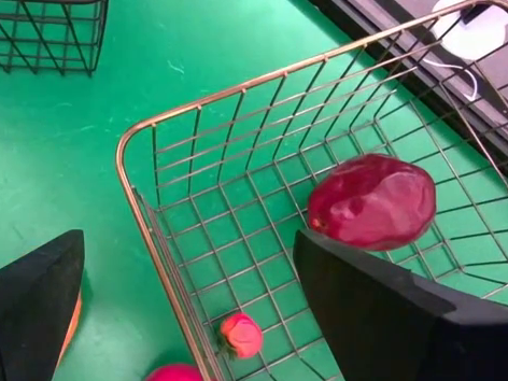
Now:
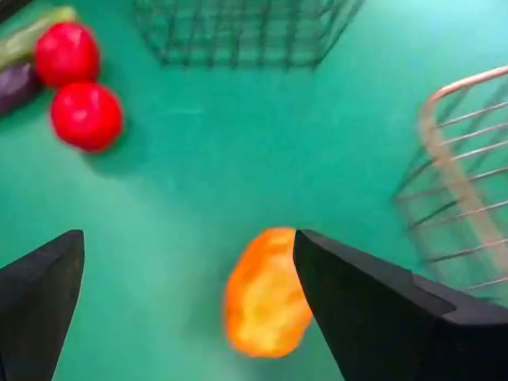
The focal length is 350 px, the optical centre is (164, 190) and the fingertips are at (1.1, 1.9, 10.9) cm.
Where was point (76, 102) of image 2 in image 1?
out of view
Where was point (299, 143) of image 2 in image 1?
[74, 157]
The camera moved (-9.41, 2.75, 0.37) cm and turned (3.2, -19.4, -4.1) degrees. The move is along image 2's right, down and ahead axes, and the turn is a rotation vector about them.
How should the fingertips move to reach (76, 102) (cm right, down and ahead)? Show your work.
Same point in image 1: out of view, so can't triangulate
Estimated depth ≈ 31.6 cm
Right of the camera = (x - centre x) · depth / focal length = (76 - 164) · 31.6 / 350 = -7.9 cm
Down from the camera = (y - centre y) · depth / focal length = (102 - 190) · 31.6 / 350 = -7.9 cm
From the fingertips = (right, down, depth) - fingertips = (-7.9, -7.9, 31.6) - (1.1, 1.9, 10.9) = (-9.0, -9.8, 20.7) cm
Is that point where the fingertips would close? no
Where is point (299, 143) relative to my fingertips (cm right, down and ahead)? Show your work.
Same point in image 1: (74, 157)
Lens distortion: small
Corrected for the turn = (74, 157) rotated by (-3.2, 19.4, 4.1) degrees = (196, 175)
Shift in x = 196 - 299 = -103 px
Pixels from centre = 196 - 164 = 32 px
Depth = (focal length · move right - pixels from centre · move ahead) / shift = (350 · (-9.41) - 32 · 0.37) / (-103) = (-3293.5 - 11.84) / (-103) = -3305.34 / (-103) = 32.1 cm
Right of the camera = (x - centre x) · depth / focal length = (299 - 164) · 32.1 / 350 = 12.4 cm
Down from the camera = (y - centre y) · depth / focal length = (143 - 190) · 32.1 / 350 = -4.3 cm
From the fingertips = (right, down, depth) - fingertips = (12.4, -4.3, 32.1) - (1.1, 1.9, 10.9) = (11.3, -6.2, 21.2) cm
Is that point where the fingertips would close? no
